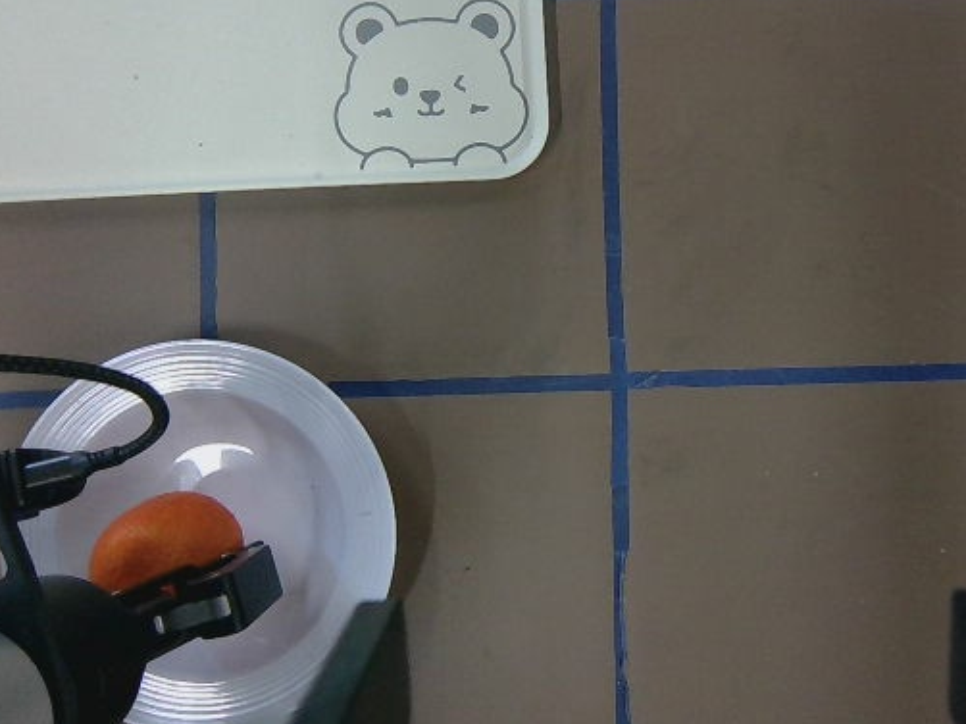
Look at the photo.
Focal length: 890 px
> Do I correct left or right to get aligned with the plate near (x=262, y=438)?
left
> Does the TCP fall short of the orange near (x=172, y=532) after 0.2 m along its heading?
yes
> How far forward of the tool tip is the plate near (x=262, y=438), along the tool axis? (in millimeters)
359 mm
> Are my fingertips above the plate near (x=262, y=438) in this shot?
no
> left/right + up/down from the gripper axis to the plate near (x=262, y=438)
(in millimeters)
left: 215 mm, then down: 60 mm
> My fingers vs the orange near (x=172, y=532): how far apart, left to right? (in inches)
left: 9.4 in
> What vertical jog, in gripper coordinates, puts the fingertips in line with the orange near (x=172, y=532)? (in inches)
down: 3.7 in
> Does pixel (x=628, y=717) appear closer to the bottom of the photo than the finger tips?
yes
